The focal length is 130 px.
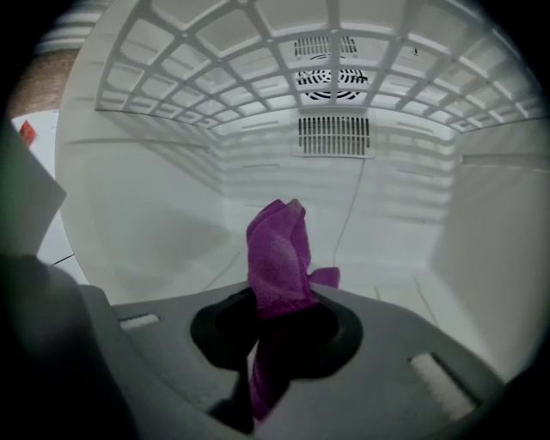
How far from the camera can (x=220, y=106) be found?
112mm

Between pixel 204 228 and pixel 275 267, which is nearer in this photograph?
pixel 275 267

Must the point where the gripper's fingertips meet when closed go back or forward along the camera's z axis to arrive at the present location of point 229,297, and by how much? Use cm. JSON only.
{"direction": "back", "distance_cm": 3.3}

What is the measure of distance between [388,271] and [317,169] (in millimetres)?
175

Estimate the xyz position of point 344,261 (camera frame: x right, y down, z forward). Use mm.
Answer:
(94, 64, 168)

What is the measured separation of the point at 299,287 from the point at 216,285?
0.110 m

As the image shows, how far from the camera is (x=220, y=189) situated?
20.1 centimetres

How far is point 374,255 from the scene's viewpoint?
149mm

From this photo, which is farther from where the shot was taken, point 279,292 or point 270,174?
point 270,174

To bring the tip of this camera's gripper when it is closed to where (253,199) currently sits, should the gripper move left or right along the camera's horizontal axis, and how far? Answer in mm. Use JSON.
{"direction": "left", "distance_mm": 29}

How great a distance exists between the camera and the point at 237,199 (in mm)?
201

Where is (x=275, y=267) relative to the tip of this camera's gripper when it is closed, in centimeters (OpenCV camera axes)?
(0.5, -1.9, -2.2)

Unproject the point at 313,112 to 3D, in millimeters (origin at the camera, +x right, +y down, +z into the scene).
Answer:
(44, -130, 133)

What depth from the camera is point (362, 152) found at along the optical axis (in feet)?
0.424

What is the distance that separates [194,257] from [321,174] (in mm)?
204

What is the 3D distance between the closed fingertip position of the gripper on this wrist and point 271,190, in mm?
117

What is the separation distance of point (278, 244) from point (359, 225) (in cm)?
12.0

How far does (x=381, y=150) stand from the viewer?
120 millimetres

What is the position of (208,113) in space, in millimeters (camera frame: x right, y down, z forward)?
(-80, -120, 116)

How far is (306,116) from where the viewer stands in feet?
0.450

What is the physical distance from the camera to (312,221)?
17.3cm

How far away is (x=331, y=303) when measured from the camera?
0.069 m

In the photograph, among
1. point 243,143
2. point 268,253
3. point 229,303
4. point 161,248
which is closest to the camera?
point 229,303

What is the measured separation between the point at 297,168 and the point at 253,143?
7.3 centimetres

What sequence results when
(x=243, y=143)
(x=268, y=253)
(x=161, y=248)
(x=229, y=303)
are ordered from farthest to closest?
(x=243, y=143)
(x=161, y=248)
(x=268, y=253)
(x=229, y=303)

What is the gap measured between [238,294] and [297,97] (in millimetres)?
174

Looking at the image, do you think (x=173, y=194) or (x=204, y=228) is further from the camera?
(x=204, y=228)
